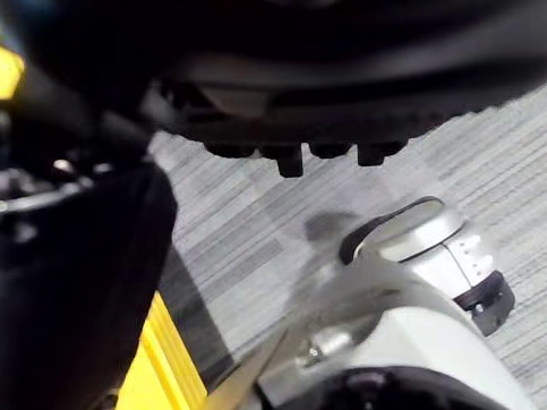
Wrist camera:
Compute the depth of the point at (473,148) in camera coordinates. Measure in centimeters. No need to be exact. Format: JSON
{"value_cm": 60}
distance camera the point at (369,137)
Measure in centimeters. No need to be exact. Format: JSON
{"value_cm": 6}
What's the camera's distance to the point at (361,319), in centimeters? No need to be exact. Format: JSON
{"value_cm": 14}
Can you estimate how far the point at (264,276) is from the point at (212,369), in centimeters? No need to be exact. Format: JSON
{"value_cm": 22}
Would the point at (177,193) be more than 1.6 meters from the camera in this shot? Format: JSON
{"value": false}
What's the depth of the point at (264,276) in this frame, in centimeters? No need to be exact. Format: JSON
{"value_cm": 70}
